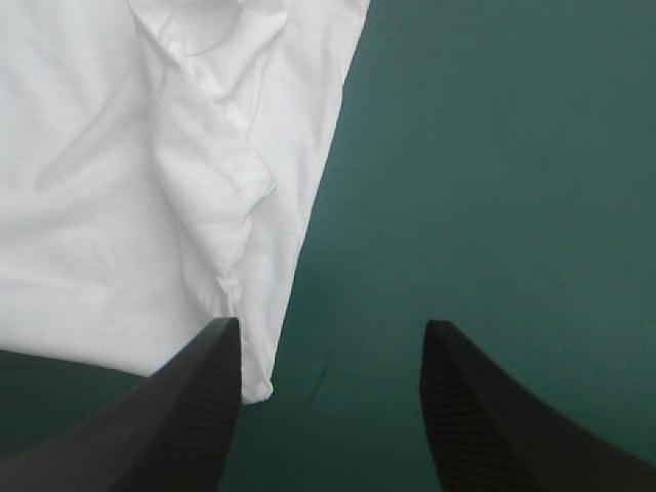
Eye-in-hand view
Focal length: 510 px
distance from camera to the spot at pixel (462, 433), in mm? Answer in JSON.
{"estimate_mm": 92}
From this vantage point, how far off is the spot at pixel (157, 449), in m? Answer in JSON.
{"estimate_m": 0.07}
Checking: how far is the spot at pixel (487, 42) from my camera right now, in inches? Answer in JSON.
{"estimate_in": 13}
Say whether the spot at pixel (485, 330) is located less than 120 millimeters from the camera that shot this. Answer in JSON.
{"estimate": false}
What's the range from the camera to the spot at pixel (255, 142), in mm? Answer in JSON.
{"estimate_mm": 295}
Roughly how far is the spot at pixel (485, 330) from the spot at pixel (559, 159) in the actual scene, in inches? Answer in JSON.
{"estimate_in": 5}
